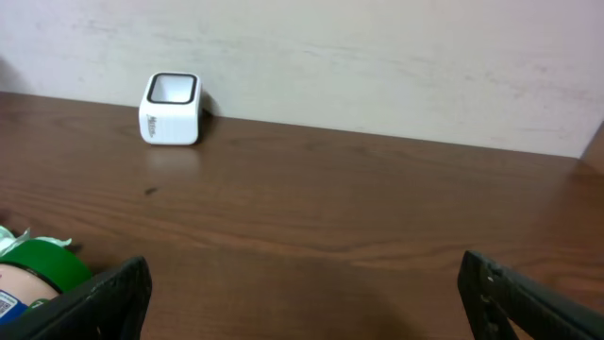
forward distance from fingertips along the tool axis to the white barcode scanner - 15.3 inches
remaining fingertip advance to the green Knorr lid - 3.7 inches
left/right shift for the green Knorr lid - 7.3 inches left
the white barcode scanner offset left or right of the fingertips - 8.0 inches left
